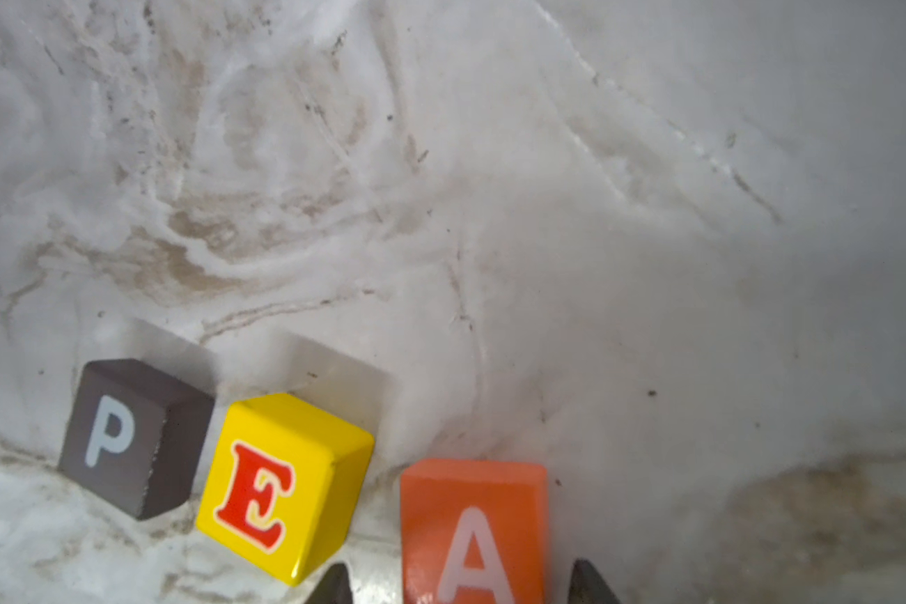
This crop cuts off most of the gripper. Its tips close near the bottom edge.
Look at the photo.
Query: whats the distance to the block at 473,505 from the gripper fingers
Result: 0.7 in
